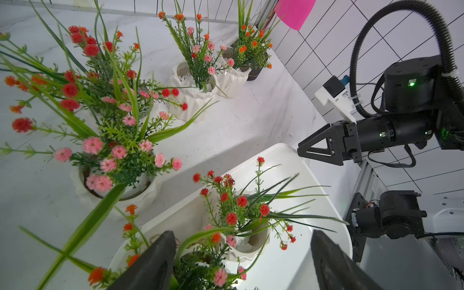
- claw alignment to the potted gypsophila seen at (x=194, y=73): 3.0 in to the left; 2.6 in up.
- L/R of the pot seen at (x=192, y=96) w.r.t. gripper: Left.
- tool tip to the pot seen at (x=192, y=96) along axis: 8.9 in.
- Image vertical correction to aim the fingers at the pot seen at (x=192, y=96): Up.
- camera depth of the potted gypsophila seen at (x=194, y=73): 10.7 in.
